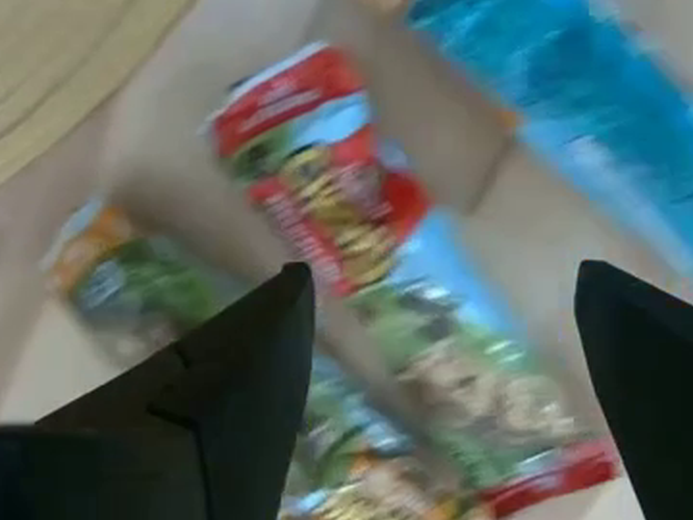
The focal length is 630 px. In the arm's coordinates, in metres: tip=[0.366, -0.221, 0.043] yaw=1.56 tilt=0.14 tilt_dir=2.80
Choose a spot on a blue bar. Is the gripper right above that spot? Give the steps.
Blue bar: at (616, 164)
Where the gripper would land: (441, 240)
Gap right in the picture ≈ 0.037 m
Gap up in the picture ≈ 0.017 m
Picture right, in the arm's axes = (cos(yaw), sin(yaw)) = (cos(1.56), sin(1.56)) = (0.011, 1.000)
Picture up, in the arm's axes = (-sin(yaw), cos(yaw)) = (-1.000, 0.011)
Move = gap right × picture right + gap up × picture up = 0.037 × (0.011, 1.000) + 0.017 × (-1.000, 0.011) = (-0.017, 0.037) m
Goal = tip + move = (0.366, -0.221) + (-0.017, 0.037) = (0.349, -0.184) m
Distance to move = √((-0.017)² + 0.037²) = 0.041 m
Lined up (within 0.02 m)? 0.041 ≥ 0.02, so no
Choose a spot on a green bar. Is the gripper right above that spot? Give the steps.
Green bar: at (145, 289)
Where the gripper would land: (441, 240)
Gap right in the picture ≈ -0.064 m
Gap up in the picture ≈ -0.009 m
Picture right, in the arm's axes = (cos(yaw), sin(yaw)) = (cos(1.56), sin(1.56)) = (0.011, 1.000)
Picture up, in the arm's axes = (-sin(yaw), cos(yaw)) = (-1.000, 0.011)
Move = gap right × picture right + gap up × picture up = -0.064 × (0.011, 1.000) + (-0.009) × (-1.000, 0.011) = (0.008, -0.064) m
Goal = tip + move = (0.366, -0.221) + (0.008, -0.064) = (0.374, -0.285) m
Distance to move = √(0.008² + (-0.064)²) = 0.064 m
Lined up (within 0.02 m)? 0.064 ≥ 0.02, so no
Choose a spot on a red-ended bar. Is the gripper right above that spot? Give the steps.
Red-ended bar: at (349, 234)
Where the gripper would land: (441, 240)
Gap right in the picture ≈ -0.020 m
Gap up in the picture ≈ 0.004 m
Picture right, in the arm's axes = (cos(yaw), sin(yaw)) = (cos(1.56), sin(1.56)) = (0.011, 1.000)
Picture up, in the arm's axes = (-sin(yaw), cos(yaw)) = (-1.000, 0.011)
Move = gap right × picture right + gap up × picture up = -0.020 × (0.011, 1.000) + 0.004 × (-1.000, 0.011) = (-0.004, -0.020) m
Goal = tip + move = (0.366, -0.221) + (-0.004, -0.020) = (0.362, -0.241) m
Distance to move = √((-0.004)² + (-0.020)²) = 0.02040 m
Lined up (within 0.02 m)? 0.02040 ≥ 0.02, so no
